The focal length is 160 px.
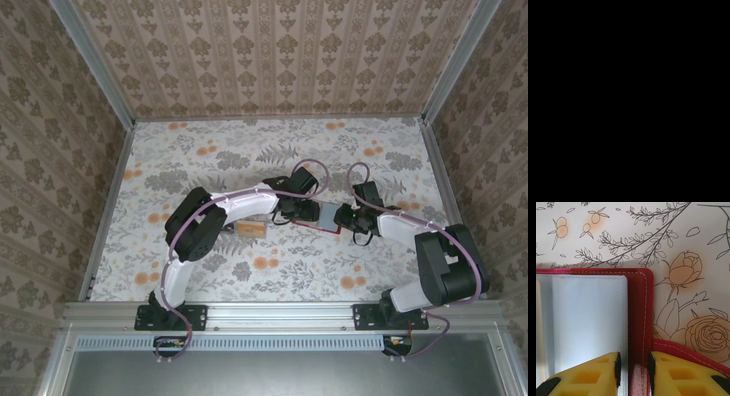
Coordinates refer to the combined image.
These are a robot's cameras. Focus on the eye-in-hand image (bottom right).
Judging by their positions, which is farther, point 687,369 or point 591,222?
point 591,222

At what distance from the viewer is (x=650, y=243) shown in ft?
0.300

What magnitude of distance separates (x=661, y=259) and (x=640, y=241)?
0.056 feet

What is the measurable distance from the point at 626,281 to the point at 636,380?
0.063 metres

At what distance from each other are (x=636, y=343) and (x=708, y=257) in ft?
0.208

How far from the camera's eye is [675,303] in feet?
0.292

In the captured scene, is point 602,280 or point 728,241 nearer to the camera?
point 728,241

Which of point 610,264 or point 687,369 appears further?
point 610,264

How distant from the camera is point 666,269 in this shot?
8.9cm

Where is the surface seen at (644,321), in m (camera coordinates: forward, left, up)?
(0.095, -0.007, -0.013)

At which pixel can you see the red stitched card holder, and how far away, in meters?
[638,307], 0.095 meters

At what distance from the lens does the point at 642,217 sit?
0.302ft

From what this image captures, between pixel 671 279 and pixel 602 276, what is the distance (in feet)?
0.136

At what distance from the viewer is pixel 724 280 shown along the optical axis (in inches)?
3.10

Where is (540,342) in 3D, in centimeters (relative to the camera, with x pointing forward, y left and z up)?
(12.0, 7.1, -3.4)

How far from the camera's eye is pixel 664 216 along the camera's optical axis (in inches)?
3.44

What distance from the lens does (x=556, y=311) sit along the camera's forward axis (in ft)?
0.375

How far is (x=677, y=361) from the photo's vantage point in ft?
0.248
